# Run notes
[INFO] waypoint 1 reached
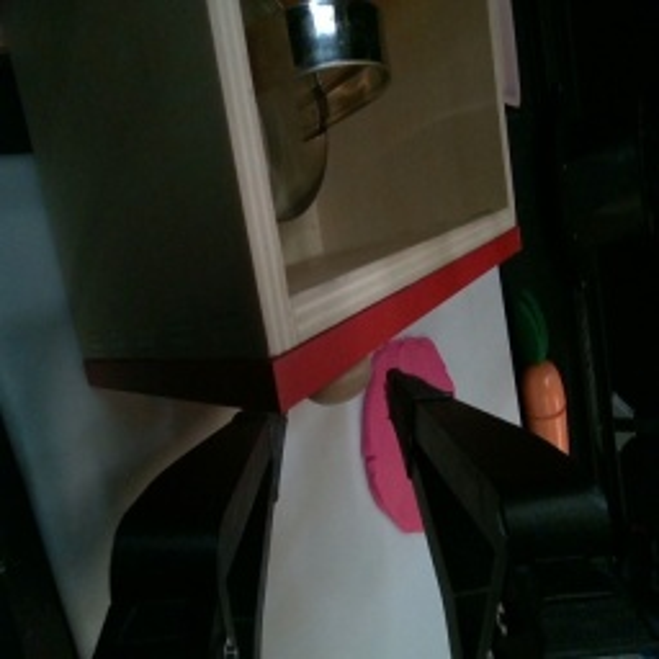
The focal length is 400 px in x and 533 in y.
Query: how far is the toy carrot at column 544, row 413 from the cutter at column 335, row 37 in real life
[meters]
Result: Around 0.387 metres
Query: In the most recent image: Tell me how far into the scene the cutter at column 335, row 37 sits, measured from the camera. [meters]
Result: Around 0.115 metres
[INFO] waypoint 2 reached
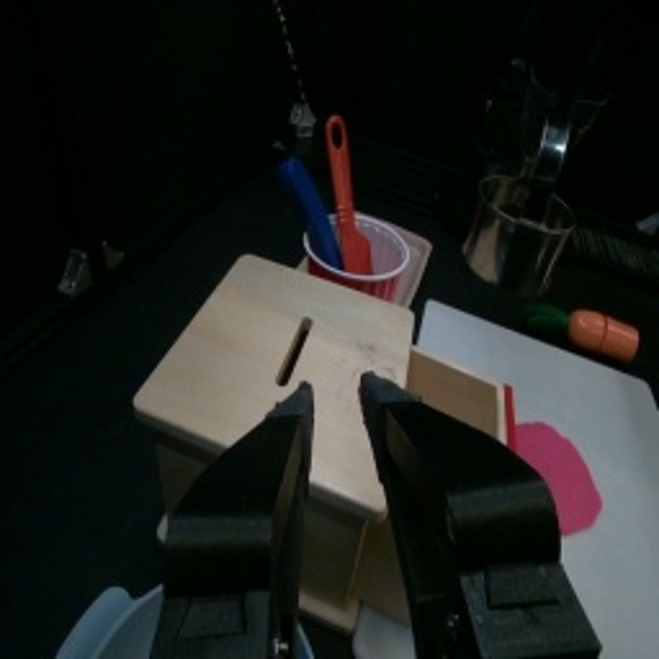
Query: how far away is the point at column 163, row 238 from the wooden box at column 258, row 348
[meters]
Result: Around 0.334 metres
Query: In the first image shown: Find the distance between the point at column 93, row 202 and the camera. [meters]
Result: Around 0.100 metres
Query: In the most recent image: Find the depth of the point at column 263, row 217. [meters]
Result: Around 0.625 metres
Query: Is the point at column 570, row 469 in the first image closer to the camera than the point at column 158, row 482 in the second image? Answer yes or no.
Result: Yes
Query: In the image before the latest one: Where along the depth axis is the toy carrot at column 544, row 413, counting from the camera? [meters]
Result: Around 0.408 metres
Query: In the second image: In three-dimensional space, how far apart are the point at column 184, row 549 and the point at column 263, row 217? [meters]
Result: Around 0.582 metres
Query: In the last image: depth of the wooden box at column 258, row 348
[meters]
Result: Around 0.258 metres
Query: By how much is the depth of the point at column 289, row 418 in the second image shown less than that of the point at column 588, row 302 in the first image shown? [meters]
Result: 0.522 metres
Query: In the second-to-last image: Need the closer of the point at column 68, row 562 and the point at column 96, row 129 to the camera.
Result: The point at column 96, row 129
